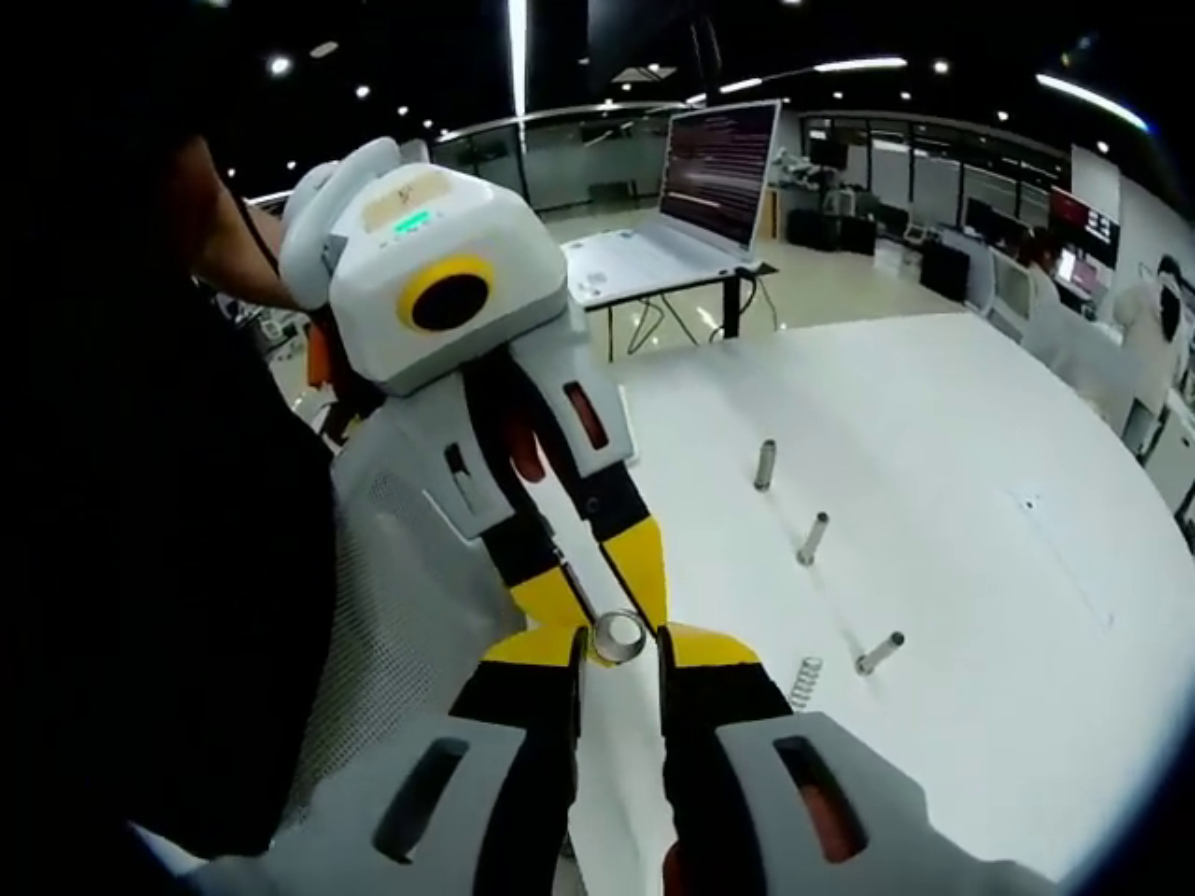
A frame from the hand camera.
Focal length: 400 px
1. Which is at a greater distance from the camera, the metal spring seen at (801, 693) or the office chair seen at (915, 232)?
The office chair.
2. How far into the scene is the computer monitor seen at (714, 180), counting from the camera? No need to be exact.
~49 centimeters.
